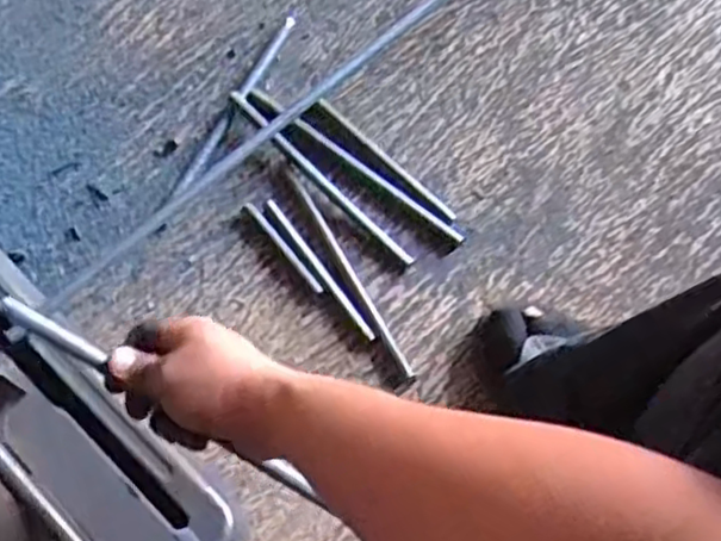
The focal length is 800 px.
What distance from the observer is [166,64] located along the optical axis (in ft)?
2.647

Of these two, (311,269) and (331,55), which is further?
(331,55)

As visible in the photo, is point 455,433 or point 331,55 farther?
point 331,55

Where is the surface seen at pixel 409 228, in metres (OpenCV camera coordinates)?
(0.046, -0.040, 0.750)

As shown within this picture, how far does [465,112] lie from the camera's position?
0.798 m

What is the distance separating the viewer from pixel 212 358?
0.440 m

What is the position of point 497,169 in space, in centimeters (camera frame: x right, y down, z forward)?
(13.3, -9.8, 77.9)

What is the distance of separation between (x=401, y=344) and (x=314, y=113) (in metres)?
0.241

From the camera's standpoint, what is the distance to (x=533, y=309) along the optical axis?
2.300 feet

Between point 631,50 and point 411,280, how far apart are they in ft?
1.133

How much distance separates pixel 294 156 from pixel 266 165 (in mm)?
29

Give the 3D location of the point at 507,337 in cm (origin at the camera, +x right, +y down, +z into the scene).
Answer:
(12.5, 5.7, 68.1)

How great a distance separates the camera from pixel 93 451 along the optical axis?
59.7 cm

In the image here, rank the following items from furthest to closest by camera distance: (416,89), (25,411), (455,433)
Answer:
(416,89) → (25,411) → (455,433)

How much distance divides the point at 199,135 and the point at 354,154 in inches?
6.04

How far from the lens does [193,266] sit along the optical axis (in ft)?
2.396

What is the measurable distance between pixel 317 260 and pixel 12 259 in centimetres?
27.8

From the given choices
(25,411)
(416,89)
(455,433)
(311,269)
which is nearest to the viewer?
(455,433)

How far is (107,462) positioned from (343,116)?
39.3cm

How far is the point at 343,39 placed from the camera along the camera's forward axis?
821 millimetres

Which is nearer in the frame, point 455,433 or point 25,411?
point 455,433

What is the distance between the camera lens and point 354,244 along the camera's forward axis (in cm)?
73.7

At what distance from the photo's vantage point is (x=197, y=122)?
783 mm
